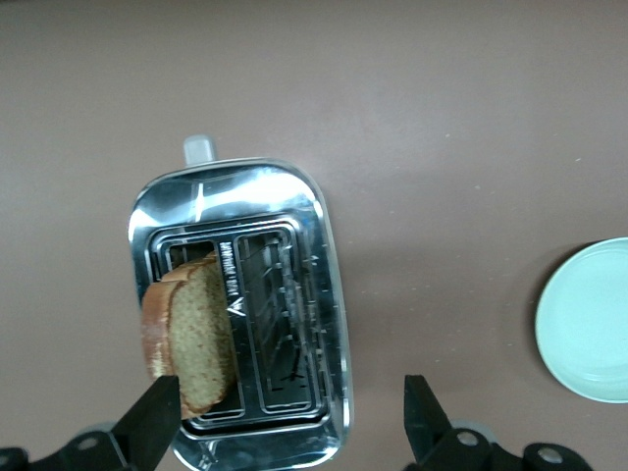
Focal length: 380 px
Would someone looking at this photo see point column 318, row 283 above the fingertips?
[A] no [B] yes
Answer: [B] yes
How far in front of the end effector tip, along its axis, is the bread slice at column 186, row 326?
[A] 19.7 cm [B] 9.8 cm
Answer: [B] 9.8 cm
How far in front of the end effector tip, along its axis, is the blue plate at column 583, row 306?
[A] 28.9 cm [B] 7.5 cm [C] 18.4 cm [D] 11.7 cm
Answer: [A] 28.9 cm
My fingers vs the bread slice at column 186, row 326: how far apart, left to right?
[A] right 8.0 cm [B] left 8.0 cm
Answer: [B] left 8.0 cm
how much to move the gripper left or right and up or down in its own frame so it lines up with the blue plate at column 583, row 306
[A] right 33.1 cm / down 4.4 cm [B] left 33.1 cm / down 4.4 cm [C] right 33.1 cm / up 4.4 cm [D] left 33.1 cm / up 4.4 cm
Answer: [A] right 33.1 cm / down 4.4 cm
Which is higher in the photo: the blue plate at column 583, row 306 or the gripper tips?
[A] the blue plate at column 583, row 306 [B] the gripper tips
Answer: [A] the blue plate at column 583, row 306
